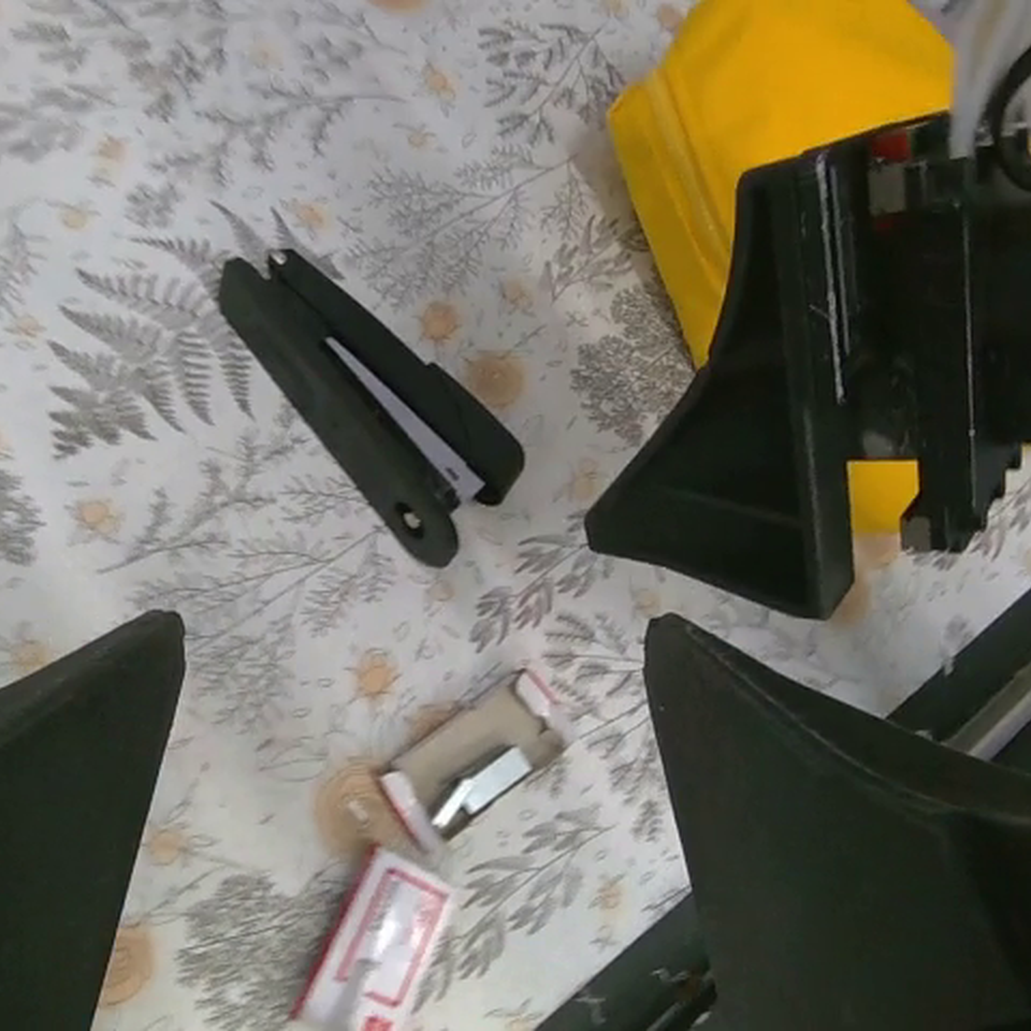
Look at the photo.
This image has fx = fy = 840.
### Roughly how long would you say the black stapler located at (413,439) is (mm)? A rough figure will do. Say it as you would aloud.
one hundred forty-two millimetres

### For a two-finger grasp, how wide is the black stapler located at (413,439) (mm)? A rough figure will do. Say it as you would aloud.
fifty-six millimetres

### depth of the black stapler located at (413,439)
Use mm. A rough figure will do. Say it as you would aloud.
three hundred fifty-six millimetres

